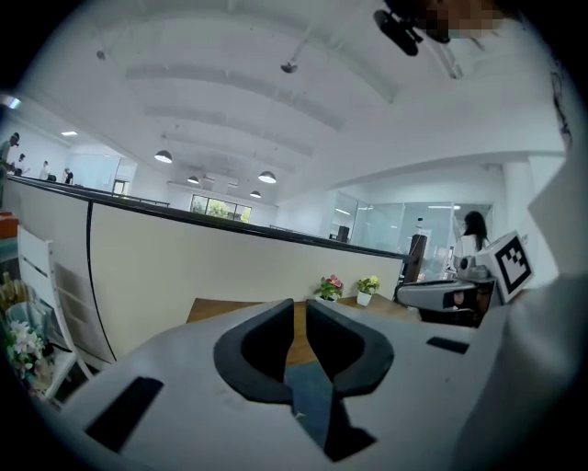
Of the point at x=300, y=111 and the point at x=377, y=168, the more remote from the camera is the point at x=300, y=111.
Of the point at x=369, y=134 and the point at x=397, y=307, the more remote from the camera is the point at x=369, y=134.
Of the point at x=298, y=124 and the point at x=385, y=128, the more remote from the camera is the point at x=298, y=124.
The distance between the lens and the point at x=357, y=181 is 2.56 m.
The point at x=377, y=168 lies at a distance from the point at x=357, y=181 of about 0.62 m.
